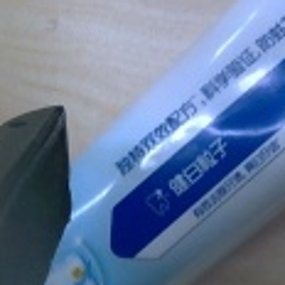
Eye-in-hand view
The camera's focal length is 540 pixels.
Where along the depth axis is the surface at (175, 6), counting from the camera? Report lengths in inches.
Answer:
6 in.
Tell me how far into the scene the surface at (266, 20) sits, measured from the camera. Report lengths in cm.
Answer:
11 cm.
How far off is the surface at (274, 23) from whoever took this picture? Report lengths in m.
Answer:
0.11 m.
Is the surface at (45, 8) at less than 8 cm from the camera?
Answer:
Nope.
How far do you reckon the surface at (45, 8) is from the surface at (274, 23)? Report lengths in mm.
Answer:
74 mm.
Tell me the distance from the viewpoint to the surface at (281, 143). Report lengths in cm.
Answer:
11 cm.
